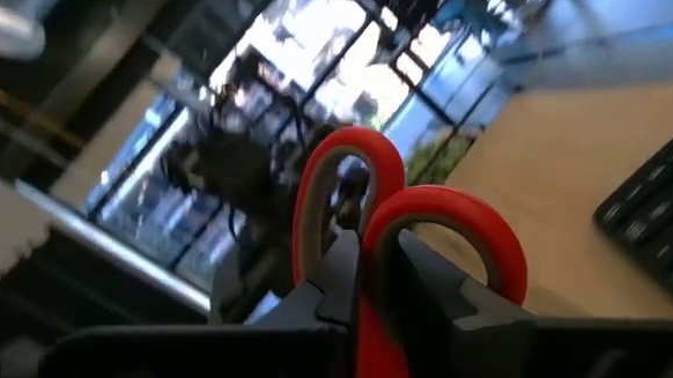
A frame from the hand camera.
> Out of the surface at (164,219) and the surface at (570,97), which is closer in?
The surface at (570,97)
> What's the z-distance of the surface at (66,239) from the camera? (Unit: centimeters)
294.6 centimeters
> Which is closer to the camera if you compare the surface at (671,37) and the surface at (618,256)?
The surface at (618,256)
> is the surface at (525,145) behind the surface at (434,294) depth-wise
Yes
